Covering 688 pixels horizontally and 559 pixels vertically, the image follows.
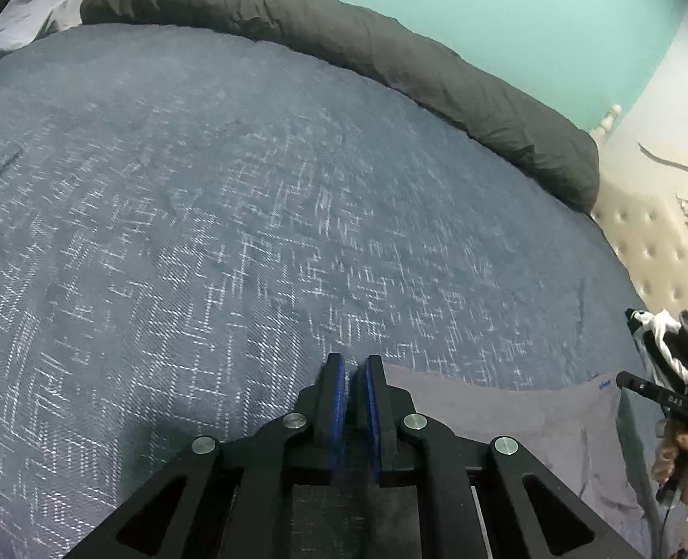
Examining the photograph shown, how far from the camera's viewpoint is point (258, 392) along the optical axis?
11.7 cm

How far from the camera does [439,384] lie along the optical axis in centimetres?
16.0

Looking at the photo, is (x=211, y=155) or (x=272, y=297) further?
(x=211, y=155)

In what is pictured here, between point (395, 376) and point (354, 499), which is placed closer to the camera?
point (354, 499)

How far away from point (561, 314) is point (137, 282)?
1.418ft

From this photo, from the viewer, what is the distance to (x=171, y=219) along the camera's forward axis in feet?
0.500

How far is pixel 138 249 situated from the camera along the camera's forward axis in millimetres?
129

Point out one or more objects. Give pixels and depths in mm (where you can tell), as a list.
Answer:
- headboard (652,239)
- bedspread (236,225): 173 mm
- rolled duvet (400,65): 593 mm

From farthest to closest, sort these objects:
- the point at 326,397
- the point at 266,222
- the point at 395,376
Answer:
the point at 266,222
the point at 395,376
the point at 326,397

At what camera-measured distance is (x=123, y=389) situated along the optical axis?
0.294 ft

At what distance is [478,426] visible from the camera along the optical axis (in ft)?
0.497

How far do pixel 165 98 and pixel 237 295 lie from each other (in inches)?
10.06

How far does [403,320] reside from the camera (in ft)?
0.594

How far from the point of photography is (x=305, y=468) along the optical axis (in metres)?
0.064

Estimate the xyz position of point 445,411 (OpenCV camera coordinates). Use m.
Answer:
(0.056, 0.073, 0.149)

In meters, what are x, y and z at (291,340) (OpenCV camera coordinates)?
(-0.025, 0.029, 0.141)

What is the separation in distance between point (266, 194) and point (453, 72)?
75.7 centimetres

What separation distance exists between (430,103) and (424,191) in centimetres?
50.4
